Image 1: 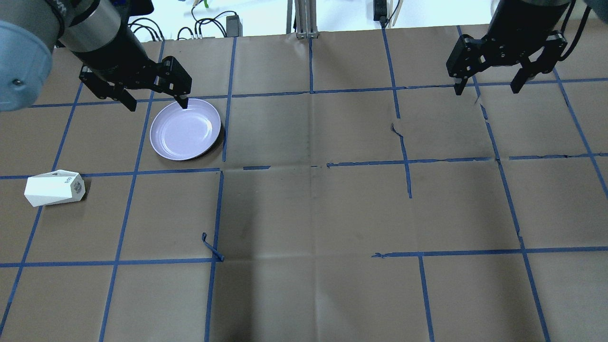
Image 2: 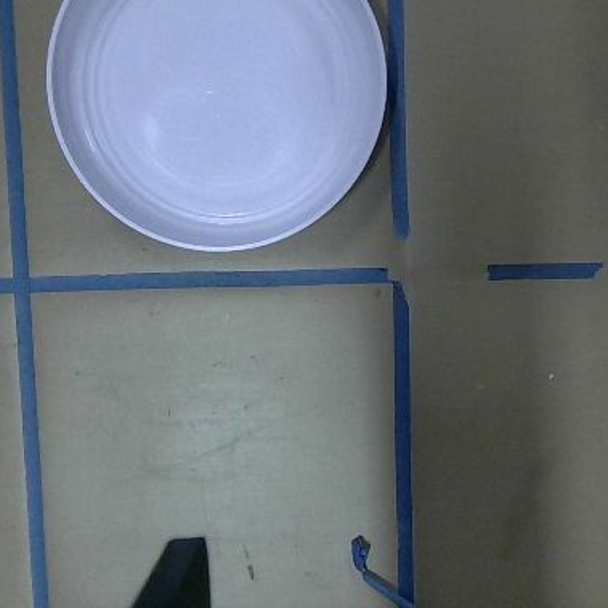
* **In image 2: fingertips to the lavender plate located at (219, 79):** 11.5 cm left, then 14.8 cm up, then 31.8 cm forward.
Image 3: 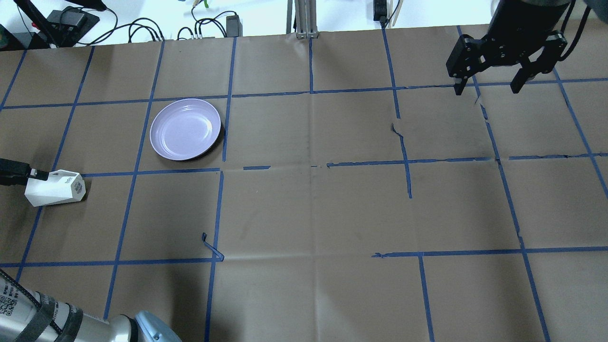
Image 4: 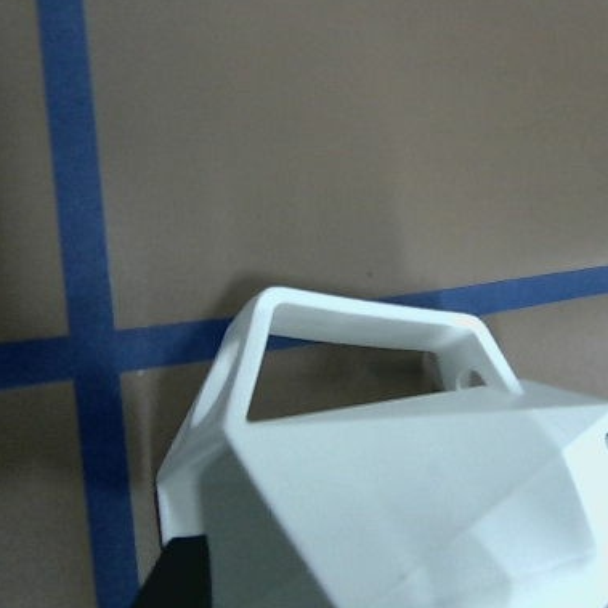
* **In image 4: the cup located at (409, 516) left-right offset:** 0.7 cm left.
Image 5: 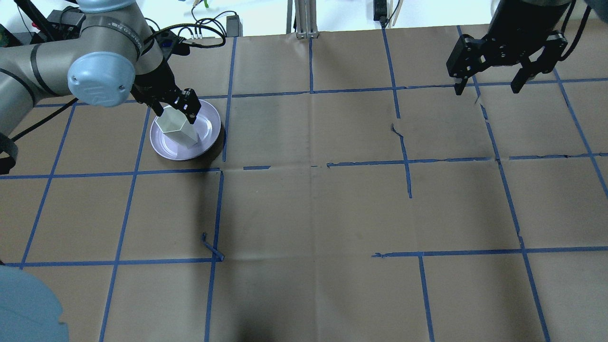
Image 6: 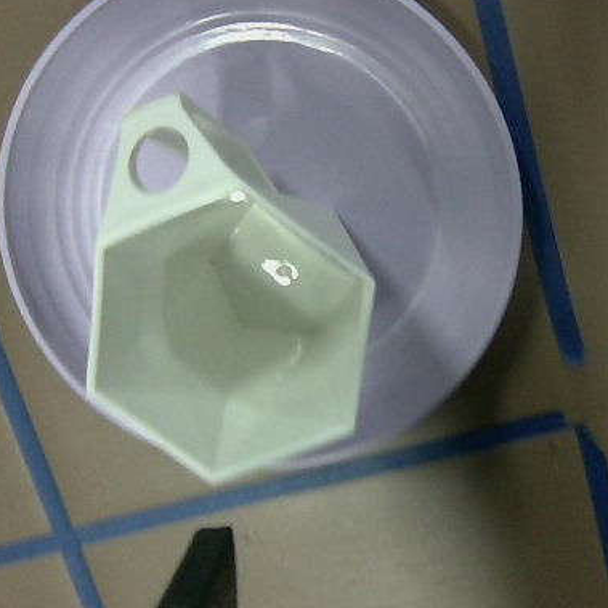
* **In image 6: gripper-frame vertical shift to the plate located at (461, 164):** 8.8 cm up.
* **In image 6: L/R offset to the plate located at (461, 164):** 1.9 cm right.
